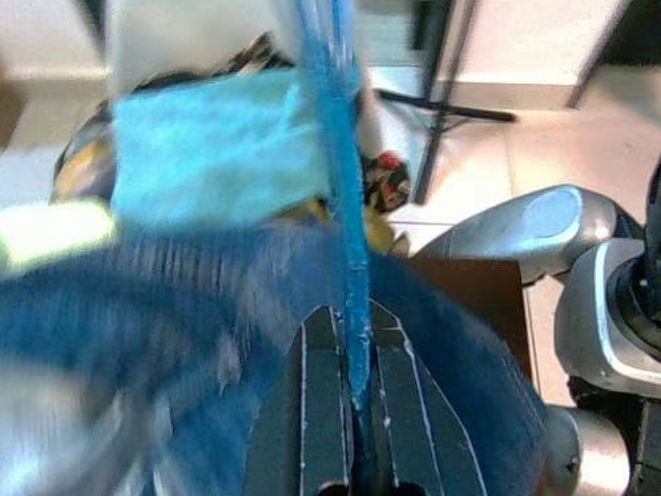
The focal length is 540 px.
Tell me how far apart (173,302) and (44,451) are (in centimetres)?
8.9

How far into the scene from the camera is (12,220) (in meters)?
0.42

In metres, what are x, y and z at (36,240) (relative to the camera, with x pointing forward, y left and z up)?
(0.409, 0.229, 0.006)

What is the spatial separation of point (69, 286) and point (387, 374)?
0.23 metres

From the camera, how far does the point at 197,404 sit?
24.7cm

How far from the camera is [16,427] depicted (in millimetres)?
248

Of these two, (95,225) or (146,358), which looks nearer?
(146,358)

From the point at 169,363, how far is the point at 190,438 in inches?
1.43

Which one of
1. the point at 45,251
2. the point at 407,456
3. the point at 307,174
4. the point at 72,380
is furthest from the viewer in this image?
the point at 307,174

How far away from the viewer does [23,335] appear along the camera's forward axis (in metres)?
0.25

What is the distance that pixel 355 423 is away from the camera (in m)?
0.08

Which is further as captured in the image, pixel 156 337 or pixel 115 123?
pixel 115 123

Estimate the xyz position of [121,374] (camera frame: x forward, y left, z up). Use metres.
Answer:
(0.246, 0.097, -0.058)

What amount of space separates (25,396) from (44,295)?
1.90 inches

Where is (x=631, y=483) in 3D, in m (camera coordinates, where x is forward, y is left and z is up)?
(0.329, -0.178, -0.140)

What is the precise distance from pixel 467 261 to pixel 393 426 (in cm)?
35.1

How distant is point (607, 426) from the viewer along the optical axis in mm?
330

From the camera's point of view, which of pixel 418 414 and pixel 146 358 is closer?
pixel 418 414

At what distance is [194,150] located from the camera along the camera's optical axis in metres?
0.55

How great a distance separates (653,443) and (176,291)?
297 mm

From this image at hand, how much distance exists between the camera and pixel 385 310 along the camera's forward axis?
9.2 centimetres

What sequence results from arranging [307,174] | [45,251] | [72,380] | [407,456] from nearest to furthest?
[407,456]
[72,380]
[45,251]
[307,174]

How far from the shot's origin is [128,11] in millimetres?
625
